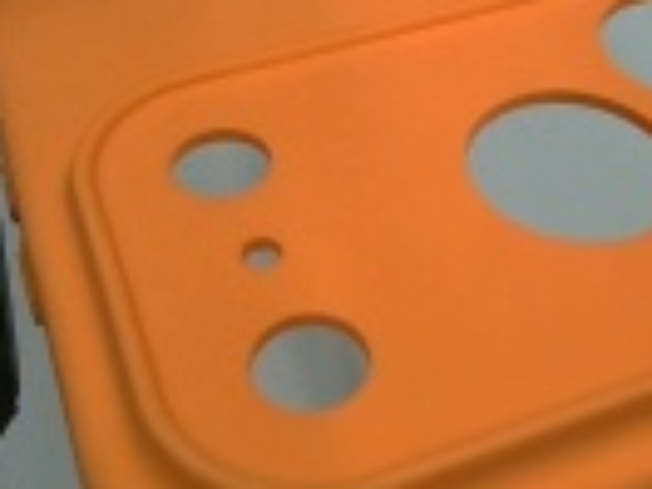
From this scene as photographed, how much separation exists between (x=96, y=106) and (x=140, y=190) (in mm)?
12

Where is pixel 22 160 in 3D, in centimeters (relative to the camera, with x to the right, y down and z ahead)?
(-2.1, -0.6, 7.7)

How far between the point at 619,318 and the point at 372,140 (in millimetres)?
22

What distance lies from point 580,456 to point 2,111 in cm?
5.3

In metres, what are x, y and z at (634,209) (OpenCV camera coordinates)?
(0.066, -0.007, 0.227)

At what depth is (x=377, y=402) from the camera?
0.058m

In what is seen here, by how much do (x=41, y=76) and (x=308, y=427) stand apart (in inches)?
1.58

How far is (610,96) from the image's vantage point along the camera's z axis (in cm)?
7.6

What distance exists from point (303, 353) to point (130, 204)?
0.133 meters

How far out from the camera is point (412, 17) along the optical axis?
0.085m

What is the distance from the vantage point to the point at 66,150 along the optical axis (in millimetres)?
77

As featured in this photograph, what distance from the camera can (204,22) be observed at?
3.39 inches

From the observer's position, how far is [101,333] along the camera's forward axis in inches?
2.54

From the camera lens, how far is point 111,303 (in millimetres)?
63

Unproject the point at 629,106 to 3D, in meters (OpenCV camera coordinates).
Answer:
(0.022, -0.010, 0.076)

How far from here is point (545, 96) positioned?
0.253 ft

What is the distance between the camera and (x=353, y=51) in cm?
8.1
